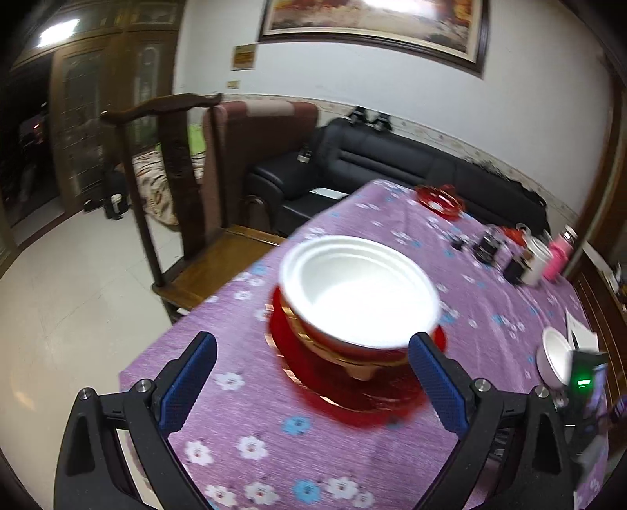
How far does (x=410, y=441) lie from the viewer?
0.592ft

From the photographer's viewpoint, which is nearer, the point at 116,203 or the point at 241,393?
the point at 241,393

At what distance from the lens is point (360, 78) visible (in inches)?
55.99

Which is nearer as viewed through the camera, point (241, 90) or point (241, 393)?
point (241, 393)

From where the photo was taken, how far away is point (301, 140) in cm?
162.5

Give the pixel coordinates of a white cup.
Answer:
(535, 263)

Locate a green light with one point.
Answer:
(586, 383)

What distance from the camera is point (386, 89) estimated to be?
1.389 m

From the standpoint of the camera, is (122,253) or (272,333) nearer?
(272,333)

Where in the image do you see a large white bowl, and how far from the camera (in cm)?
(359,288), 26.5 cm

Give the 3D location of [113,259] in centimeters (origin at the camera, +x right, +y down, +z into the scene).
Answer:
(-143.3, -2.8, 129.7)

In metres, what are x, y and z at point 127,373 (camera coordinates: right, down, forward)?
(-0.198, 0.117, 0.181)

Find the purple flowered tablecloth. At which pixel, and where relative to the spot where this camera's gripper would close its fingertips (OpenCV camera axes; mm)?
(274, 450), offset (-33, 127, 30)

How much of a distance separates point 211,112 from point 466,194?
1.499m

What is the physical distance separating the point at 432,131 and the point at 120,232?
2.584 meters

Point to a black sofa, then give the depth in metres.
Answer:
[412,168], 1.394 metres

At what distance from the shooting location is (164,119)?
1.538ft

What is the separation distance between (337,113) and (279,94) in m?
0.601

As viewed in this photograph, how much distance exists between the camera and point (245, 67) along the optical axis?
1714mm

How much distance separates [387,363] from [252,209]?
4.647 ft

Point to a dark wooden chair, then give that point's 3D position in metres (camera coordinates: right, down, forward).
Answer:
(188, 219), at (-0.385, -0.137, 0.667)

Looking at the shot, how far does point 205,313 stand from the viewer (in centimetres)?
26.5

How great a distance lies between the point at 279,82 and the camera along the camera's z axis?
170.0 cm
